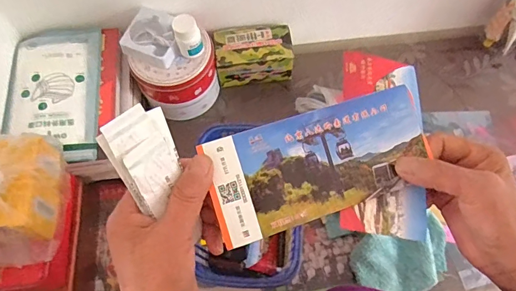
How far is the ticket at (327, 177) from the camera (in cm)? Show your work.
Edge pixels: (215, 215), (430, 153)
Real size ≈ 16.7 cm
Size in pixels = √((430 - 215)² + (215 - 153)²) = 224 px
Focal length ≈ 410 px
Distance from the camera = focal length · real size / size in pixels = 410 · 16.7 / 224 = 30.6 cm
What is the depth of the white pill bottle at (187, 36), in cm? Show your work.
Edge pixels: (181, 14), (194, 58)
Real size ≈ 6.8 cm
Size in pixels = √((194 - 181)² + (58 - 14)²) = 46 px
Distance from the camera = focal length · real size / size in pixels = 410 · 6.8 / 46 = 60.6 cm
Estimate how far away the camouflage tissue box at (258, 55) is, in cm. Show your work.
Edge pixels: (215, 55), (294, 55)
Real size ≈ 14.1 cm
Size in pixels = 294 - 215 = 79 px
Distance from the camera = focal length · real size / size in pixels = 410 · 14.1 / 79 = 73.2 cm
